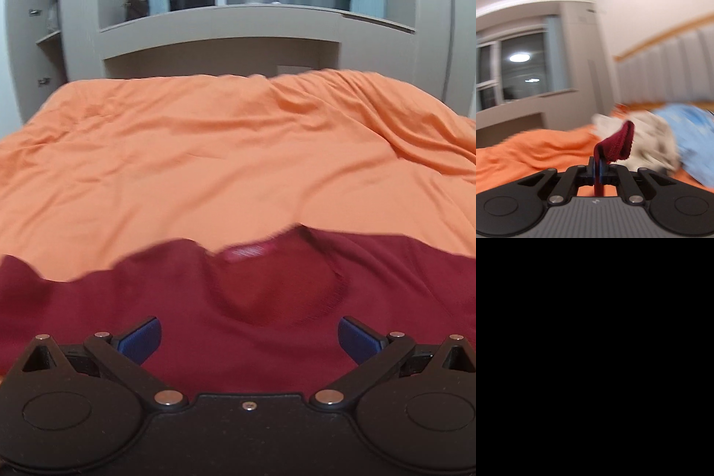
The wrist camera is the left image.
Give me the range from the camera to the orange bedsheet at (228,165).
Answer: 18.6 inches
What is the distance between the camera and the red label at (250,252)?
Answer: 12.1 inches
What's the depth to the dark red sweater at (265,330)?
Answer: 9.0 inches
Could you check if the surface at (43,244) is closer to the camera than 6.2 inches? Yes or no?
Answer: no
